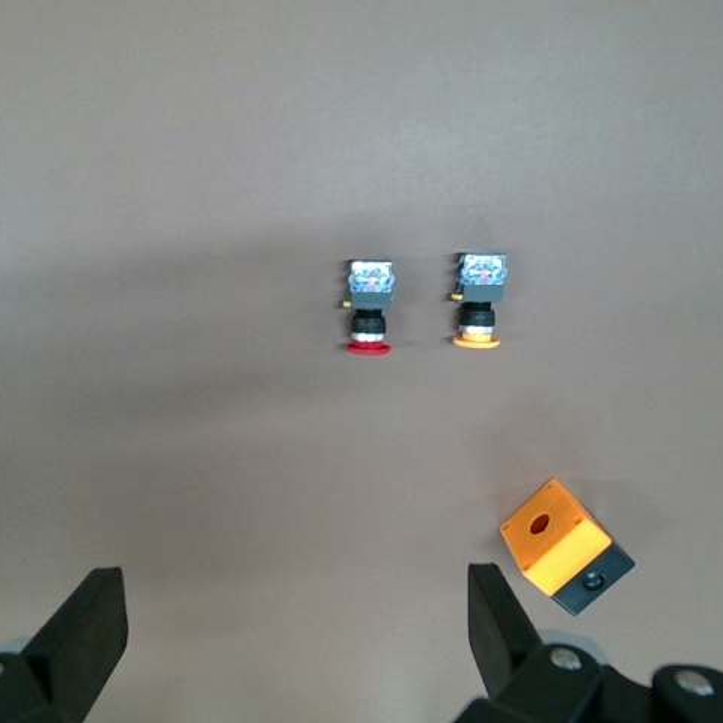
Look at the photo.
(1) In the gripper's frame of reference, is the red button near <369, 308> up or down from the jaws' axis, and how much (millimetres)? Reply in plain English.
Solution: The gripper's vertical error to the red button near <369, 308>, expressed in its own frame, is 69 mm up.
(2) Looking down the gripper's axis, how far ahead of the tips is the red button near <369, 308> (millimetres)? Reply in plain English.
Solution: Only counting the approach direction, the red button near <369, 308> is forward of the fingertip plane by 318 mm.
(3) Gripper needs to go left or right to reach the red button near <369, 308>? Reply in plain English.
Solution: To line up with the red button near <369, 308>, the gripper must shift right.
